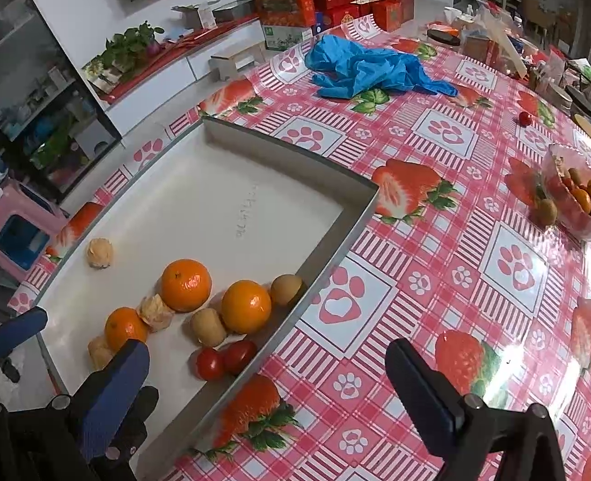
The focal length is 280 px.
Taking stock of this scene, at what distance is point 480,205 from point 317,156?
165 millimetres

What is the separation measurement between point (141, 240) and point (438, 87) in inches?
17.14

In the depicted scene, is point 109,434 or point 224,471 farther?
point 224,471

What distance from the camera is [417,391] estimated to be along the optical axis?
3.01 inches

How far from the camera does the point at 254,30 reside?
1455 mm

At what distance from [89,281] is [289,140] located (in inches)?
10.24

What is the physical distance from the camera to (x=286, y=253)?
8.69 inches

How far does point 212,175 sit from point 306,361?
0.650 feet

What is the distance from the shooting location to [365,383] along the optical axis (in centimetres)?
16.9

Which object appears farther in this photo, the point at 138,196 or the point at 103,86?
the point at 103,86

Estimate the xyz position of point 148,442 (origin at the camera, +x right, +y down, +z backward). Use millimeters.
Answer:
(-109, 153, -152)

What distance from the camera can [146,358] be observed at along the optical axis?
0.307ft

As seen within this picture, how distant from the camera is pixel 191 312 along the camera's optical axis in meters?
0.202

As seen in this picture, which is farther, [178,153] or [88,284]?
[178,153]

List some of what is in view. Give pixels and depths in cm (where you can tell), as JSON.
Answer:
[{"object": "shallow white tray", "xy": [226, 187], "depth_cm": 26.3}, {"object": "long counter", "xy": [447, 241], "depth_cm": 21.5}, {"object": "crumpled blue cloth", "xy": [369, 70], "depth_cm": 31.0}, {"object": "clear bowl", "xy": [579, 198]}]

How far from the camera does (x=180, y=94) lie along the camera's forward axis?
53.53 inches

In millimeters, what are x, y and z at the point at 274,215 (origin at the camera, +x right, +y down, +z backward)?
(-18, -21, -239)

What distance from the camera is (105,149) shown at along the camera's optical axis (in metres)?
1.180
